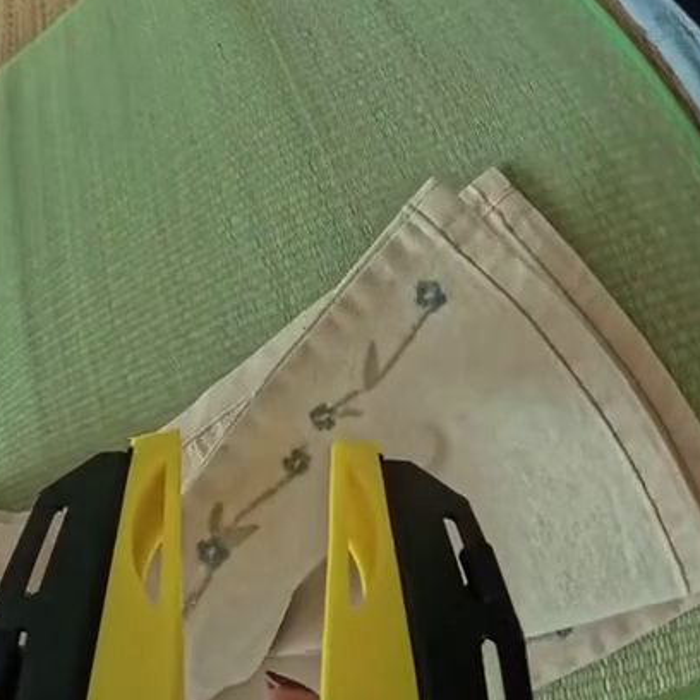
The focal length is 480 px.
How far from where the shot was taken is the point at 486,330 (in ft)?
0.705

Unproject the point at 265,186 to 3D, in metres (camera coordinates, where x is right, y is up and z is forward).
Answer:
(-0.046, 0.096, 0.274)

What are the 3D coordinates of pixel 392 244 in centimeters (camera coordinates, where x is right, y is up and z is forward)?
(2.1, 5.1, 23.7)

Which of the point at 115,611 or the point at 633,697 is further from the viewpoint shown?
the point at 633,697

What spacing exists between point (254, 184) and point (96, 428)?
185mm

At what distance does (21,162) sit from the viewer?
0.361 meters

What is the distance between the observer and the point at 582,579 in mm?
180

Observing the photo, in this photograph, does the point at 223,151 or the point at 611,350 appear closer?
the point at 611,350

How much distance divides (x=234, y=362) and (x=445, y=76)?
0.201 meters

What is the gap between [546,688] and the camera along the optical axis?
0.176m

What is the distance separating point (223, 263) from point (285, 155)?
7.3 centimetres

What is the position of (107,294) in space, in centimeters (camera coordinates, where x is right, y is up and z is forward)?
(-16.1, 4.3, 29.9)

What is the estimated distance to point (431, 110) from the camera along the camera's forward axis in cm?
25.3

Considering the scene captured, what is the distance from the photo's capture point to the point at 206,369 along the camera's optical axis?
10.48 inches

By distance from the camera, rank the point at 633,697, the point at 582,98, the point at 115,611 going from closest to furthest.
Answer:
the point at 115,611 < the point at 633,697 < the point at 582,98

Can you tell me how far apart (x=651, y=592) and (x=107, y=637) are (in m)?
0.210

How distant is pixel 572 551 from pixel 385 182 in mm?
197

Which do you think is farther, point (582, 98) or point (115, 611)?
point (582, 98)

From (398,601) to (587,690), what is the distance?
17.7cm

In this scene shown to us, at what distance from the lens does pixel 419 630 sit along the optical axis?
69mm

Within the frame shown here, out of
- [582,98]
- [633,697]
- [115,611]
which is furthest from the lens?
[582,98]

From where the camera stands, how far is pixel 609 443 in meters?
0.188

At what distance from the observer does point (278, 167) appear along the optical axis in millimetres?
274
